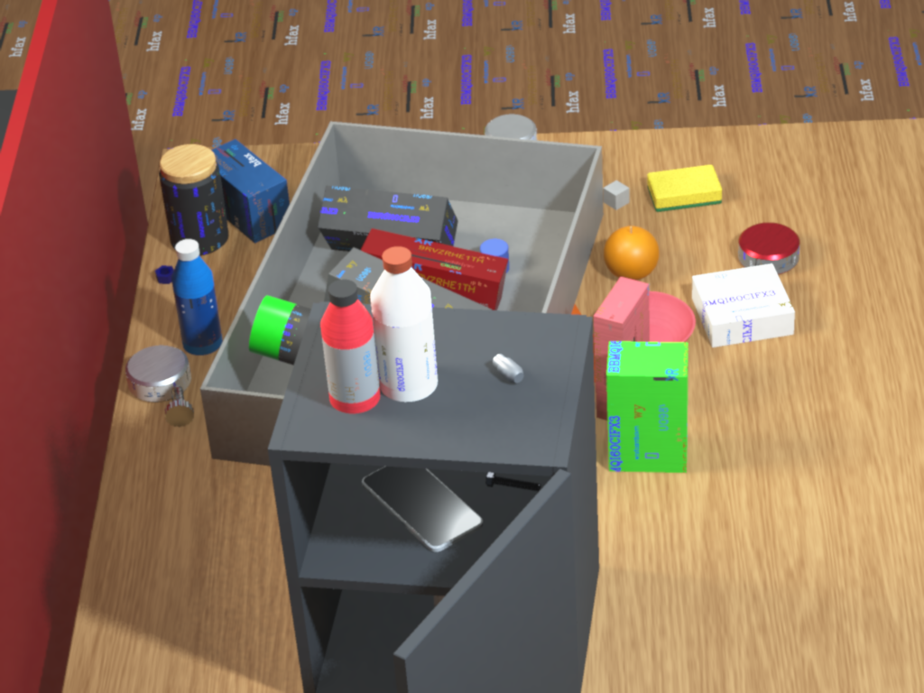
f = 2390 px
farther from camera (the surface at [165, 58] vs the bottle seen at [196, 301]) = the surface at [165, 58]
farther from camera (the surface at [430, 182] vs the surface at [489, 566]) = the surface at [430, 182]
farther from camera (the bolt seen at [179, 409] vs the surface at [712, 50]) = the surface at [712, 50]
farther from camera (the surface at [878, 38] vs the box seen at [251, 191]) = the surface at [878, 38]
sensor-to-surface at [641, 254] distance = 10.8ft
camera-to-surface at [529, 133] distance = 11.3ft
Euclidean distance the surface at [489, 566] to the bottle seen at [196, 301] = 3.1ft
